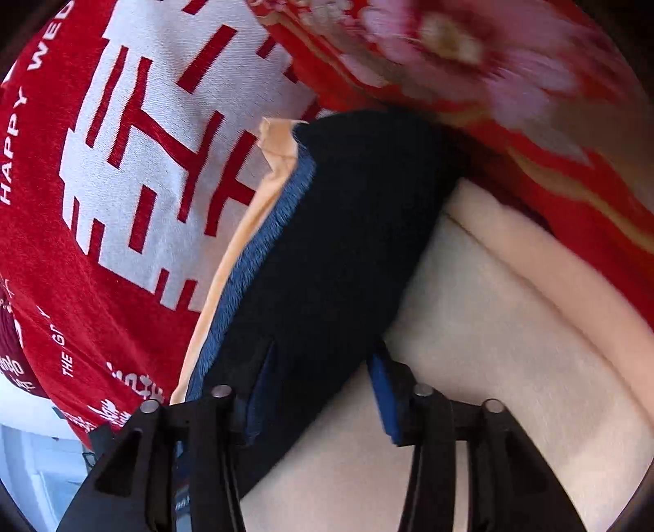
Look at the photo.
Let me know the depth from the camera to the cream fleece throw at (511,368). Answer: Approximately 7.5 centimeters.
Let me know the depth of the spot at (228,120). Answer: Approximately 19.6 centimeters.
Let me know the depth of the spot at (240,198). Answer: Approximately 25.3 centimeters.
